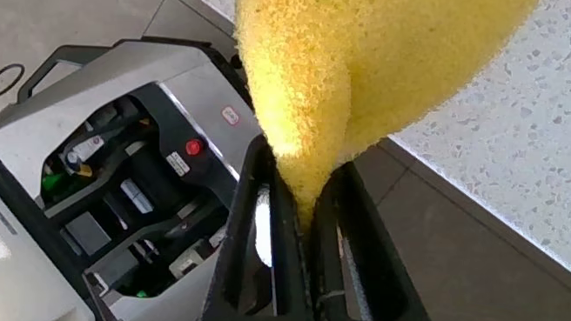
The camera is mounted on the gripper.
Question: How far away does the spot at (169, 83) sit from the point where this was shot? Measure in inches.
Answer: Roughly 43.1 inches from the viewpoint.

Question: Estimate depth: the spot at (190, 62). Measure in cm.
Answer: Approximately 106.4 centimeters.

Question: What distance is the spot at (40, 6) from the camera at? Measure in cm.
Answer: 153.6 centimeters.

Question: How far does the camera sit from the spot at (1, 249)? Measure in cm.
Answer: The depth is 34.0 centimeters.

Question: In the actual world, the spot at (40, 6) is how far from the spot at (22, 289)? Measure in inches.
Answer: Around 56.3 inches, point to point.

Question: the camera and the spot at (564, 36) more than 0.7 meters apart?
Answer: No

